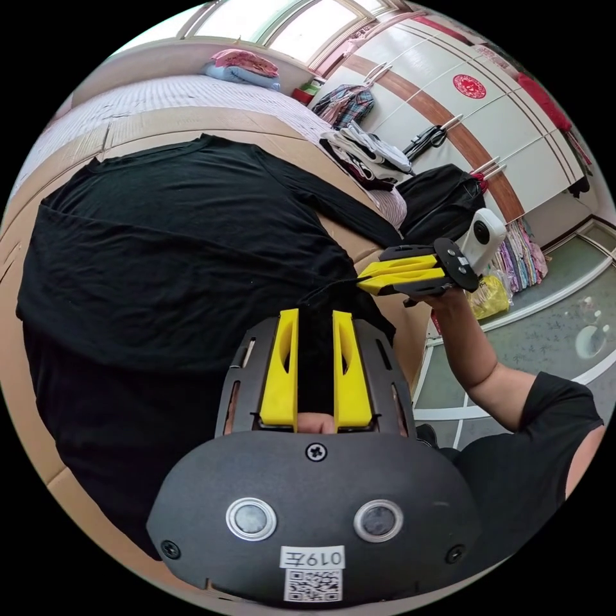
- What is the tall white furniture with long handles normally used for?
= It is normally used for storing clothes and other belongings.
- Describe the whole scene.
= A fisheye view shows a bedroom where a black long-sleeved garment is spread out on cardboard. A person in a dark top holds a gripper with yellow fingers, and another such gripper is in the foreground. Folded clothes, a bed and a white wardrobe are in the background.
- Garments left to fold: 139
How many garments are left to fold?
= 139 garments
- In terms of distance to the camera, which is greater: the point at <326, 176> or the point at <454, 215>?
= point at <454, 215>
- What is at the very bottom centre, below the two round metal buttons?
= It is a white label with a QR code on it.
